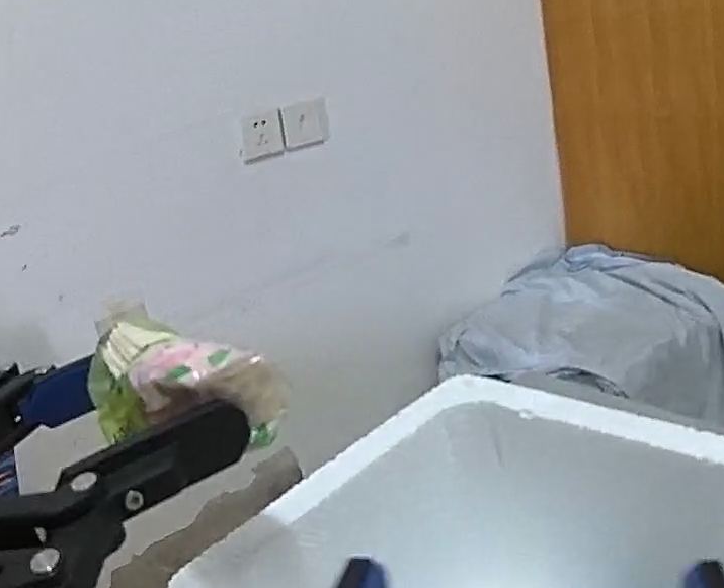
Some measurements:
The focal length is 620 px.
1. the depth at the surface at column 304, row 177 (centimeters)? Reply in plain English.
In camera coordinates, the surface at column 304, row 177 has a depth of 120.0 centimeters.
2. Is the distance from the camera to the surface at column 553, row 560 smaller than the distance from the camera to the surface at column 163, row 151?
yep
3. How far is it from the surface at column 163, row 151 over to the surface at column 553, row 560 (centimeters)? Reply in plain English.
As the crow flies, the surface at column 163, row 151 to the surface at column 553, row 560 is 96.7 centimeters.
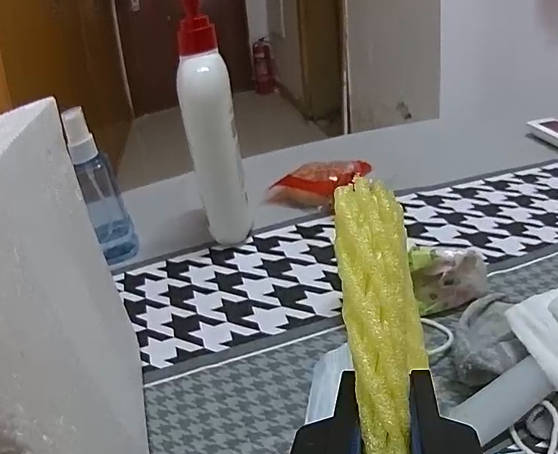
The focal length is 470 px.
4. the depth at the surface at column 34, row 410 (centimeters)? Reply in plain English.
In camera coordinates, the surface at column 34, row 410 has a depth of 11.3 centimeters.
5. Is the distance from the camera to the surface at column 403, row 39 smaller than the distance from the camera to the surface at column 61, row 211?
nope
6. How far is it from the surface at column 34, row 410 over to the surface at column 136, row 443 (centimeters)? Reply in plain English.
As the crow flies, the surface at column 34, row 410 to the surface at column 136, row 443 is 9.8 centimeters.
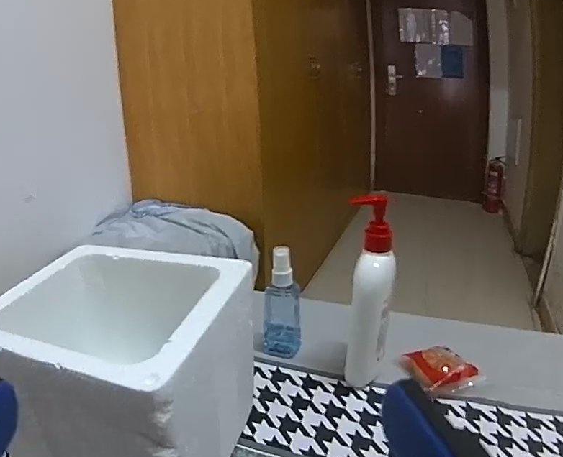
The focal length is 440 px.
7. the depth at the surface at column 406, row 407 (centimeters)? Reply in plain English.
In camera coordinates, the surface at column 406, row 407 has a depth of 9.8 centimeters.
8. Is the distance from the camera to the surface at column 379, row 88 smaller than the distance from the camera to the surface at column 194, row 208?
nope
9. How far is it from the surface at column 433, row 350 over to the surface at column 459, row 84 (centimeters)? Reply in plain English.
As the crow flies, the surface at column 433, row 350 to the surface at column 459, row 84 is 349.6 centimeters.
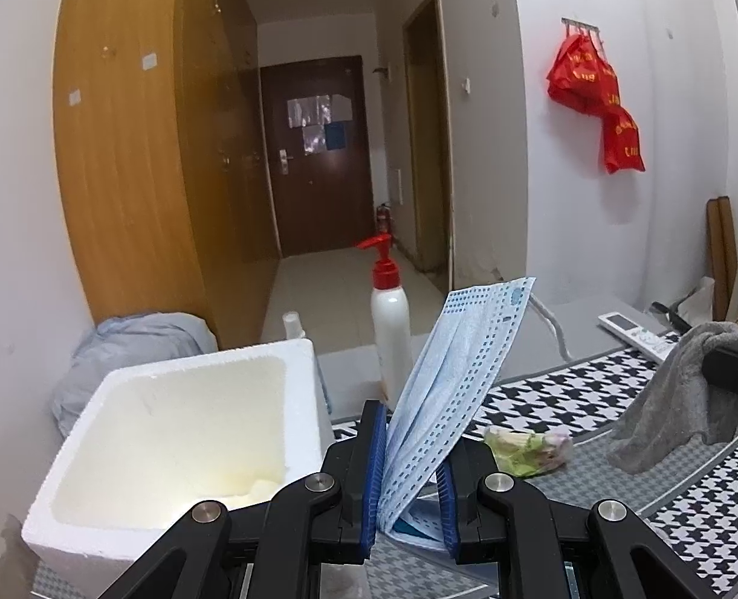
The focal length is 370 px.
10. the depth at the surface at column 211, row 217 (centimeters)? Reply in plain English.
In camera coordinates, the surface at column 211, row 217 has a depth of 151.9 centimeters.
11. Is the distance from the camera to the surface at column 471, row 182 smaller than the distance from the camera to the surface at column 327, row 335?
yep
12. How far is it from the surface at column 471, row 182 over to the surface at column 679, row 282 (centimeters)? Reply in plain English.
As the crow flies, the surface at column 471, row 182 to the surface at column 679, row 282 is 136.0 centimeters.
